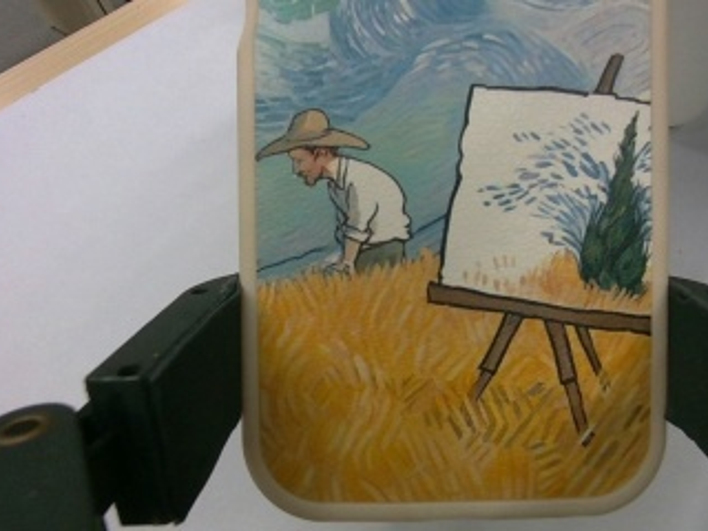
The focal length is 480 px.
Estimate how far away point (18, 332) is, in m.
0.220
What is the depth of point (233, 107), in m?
0.302
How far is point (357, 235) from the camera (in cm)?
8.2
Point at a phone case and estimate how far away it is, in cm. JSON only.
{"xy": [452, 122], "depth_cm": 8.2}
